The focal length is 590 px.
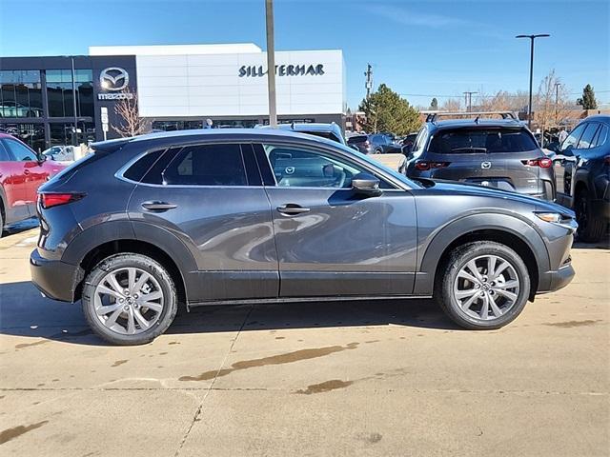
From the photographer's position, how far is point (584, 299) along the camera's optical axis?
5844 mm

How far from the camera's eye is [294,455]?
314cm

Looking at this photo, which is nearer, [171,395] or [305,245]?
[171,395]

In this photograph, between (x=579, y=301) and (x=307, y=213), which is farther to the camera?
(x=579, y=301)

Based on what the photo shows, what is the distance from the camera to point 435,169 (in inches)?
299

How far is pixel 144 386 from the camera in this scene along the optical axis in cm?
404

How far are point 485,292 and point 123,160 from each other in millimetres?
3151

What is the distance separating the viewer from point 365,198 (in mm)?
4777

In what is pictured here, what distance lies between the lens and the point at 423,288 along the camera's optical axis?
486 cm

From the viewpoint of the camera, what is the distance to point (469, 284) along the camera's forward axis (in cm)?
488

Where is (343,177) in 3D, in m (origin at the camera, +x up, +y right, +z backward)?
(0.42, 0.32, -4.88)

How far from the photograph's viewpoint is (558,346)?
459 cm

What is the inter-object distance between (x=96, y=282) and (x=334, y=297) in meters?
1.90

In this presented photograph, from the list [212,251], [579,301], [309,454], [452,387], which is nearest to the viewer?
[309,454]

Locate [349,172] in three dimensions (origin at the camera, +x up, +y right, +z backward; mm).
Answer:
(461, 367, -4887)

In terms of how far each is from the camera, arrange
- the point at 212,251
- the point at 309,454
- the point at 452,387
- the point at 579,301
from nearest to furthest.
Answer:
1. the point at 309,454
2. the point at 452,387
3. the point at 212,251
4. the point at 579,301

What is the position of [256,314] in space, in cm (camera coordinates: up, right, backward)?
(-82, -46, -561)

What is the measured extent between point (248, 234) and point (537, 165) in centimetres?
446

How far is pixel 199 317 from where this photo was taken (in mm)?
5574

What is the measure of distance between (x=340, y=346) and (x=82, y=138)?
58005mm

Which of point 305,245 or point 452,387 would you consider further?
point 305,245

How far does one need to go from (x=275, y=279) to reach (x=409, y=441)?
6.10 ft

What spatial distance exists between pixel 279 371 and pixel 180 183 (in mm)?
1701
